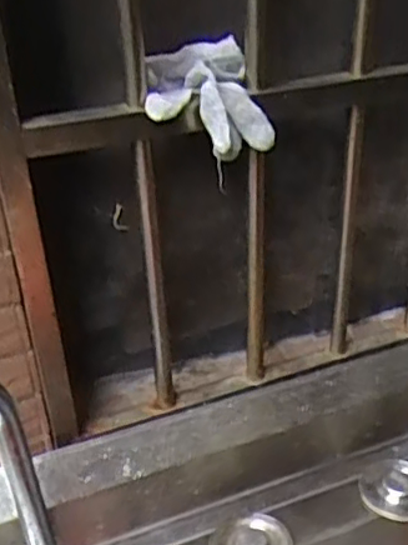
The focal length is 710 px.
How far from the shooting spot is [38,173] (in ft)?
2.172

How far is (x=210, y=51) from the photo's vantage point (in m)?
0.618

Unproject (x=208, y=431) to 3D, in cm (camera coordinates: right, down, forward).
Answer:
(0.5, 16.3, 71.5)

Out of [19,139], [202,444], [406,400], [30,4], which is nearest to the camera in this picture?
[19,139]

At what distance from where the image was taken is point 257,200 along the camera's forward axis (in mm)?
656

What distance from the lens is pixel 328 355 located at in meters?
0.806

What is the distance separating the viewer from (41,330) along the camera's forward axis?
0.637 metres

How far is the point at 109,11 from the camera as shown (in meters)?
0.575

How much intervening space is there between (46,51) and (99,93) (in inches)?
2.40

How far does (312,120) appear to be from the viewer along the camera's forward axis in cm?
70.0

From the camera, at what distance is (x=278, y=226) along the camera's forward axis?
788mm

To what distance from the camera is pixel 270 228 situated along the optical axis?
78.6 cm

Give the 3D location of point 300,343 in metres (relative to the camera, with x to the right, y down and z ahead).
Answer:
(0.117, 0.086, 0.852)

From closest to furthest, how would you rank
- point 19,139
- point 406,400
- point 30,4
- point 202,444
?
point 19,139 < point 30,4 < point 202,444 < point 406,400

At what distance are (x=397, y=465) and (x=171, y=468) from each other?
264 mm

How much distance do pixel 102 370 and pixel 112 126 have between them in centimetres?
29.7

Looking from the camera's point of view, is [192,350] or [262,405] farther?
[192,350]

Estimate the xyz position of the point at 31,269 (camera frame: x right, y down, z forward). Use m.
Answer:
(-0.145, -0.002, 0.609)

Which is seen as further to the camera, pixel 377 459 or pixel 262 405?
pixel 377 459

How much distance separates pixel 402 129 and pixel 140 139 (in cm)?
29.1

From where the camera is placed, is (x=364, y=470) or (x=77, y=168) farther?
(x=364, y=470)

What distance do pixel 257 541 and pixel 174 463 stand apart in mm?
119

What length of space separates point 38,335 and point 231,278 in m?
0.223
